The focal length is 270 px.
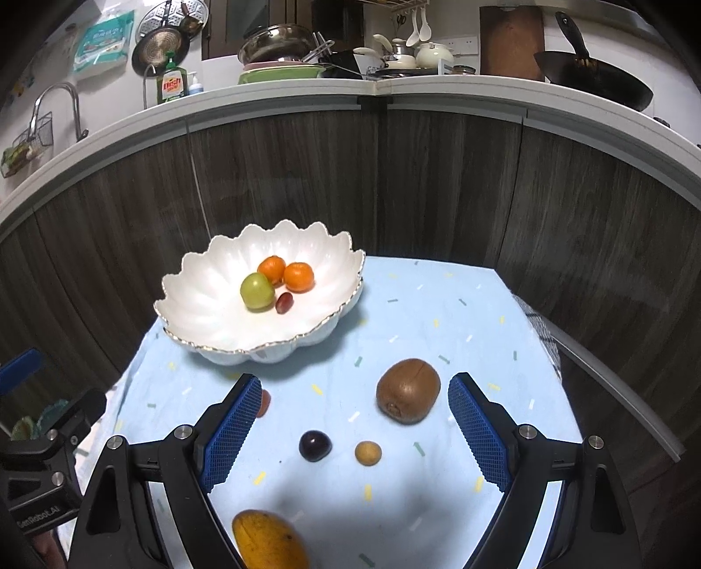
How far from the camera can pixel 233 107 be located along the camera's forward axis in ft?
1.263

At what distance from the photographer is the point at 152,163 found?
355mm

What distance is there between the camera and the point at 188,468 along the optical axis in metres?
0.054

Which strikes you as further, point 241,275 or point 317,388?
point 241,275

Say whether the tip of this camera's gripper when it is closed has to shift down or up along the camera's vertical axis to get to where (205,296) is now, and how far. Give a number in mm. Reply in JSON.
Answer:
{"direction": "up", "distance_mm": 45}

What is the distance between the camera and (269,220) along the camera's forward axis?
1.880ft

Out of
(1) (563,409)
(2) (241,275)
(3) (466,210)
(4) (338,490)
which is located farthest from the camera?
(3) (466,210)

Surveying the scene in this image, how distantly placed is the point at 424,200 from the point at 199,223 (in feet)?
1.605

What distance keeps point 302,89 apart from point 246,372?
53.2 cm

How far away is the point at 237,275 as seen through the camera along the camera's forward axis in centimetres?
40.9

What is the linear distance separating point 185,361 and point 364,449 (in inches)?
9.44

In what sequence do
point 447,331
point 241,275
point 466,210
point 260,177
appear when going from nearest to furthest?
point 447,331 → point 241,275 → point 466,210 → point 260,177

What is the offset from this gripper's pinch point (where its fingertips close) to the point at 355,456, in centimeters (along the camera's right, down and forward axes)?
(0.1, 9.8, 7.8)

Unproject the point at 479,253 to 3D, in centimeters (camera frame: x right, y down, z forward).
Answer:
(24.5, -9.5, 48.2)

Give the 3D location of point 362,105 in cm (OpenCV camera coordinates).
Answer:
(2.0, -47.0, 52.0)

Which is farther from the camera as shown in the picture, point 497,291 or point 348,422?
point 497,291

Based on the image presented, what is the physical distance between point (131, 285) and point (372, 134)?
0.673 m

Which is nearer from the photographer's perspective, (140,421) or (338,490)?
(338,490)

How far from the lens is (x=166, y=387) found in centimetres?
25.4

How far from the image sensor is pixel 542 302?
392mm

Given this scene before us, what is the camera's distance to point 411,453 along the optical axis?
21.0 cm

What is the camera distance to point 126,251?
16.02 inches

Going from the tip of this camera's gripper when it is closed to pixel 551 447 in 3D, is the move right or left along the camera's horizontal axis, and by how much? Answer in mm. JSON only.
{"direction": "right", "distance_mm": 59}

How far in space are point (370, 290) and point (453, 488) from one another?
0.284 meters

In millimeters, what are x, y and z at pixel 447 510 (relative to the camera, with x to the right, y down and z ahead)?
(77, 171, 163)

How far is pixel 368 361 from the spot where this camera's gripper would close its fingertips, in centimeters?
17.1

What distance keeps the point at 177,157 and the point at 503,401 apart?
2.103 feet
